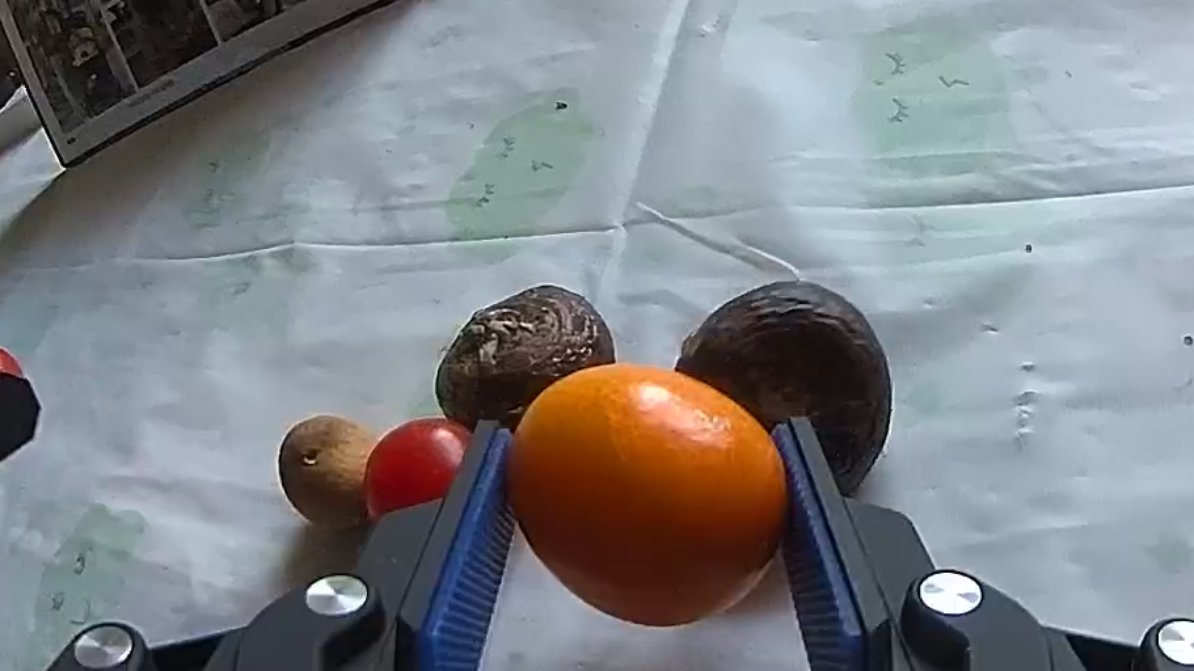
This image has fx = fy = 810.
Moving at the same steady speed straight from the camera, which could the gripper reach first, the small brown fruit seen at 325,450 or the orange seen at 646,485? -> The orange.
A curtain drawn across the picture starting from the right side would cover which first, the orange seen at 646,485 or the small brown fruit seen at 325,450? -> The orange.
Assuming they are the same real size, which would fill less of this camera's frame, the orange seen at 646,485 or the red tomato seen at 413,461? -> The red tomato.
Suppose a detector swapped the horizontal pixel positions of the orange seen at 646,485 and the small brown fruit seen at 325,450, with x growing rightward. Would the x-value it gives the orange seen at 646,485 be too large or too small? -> Too small.
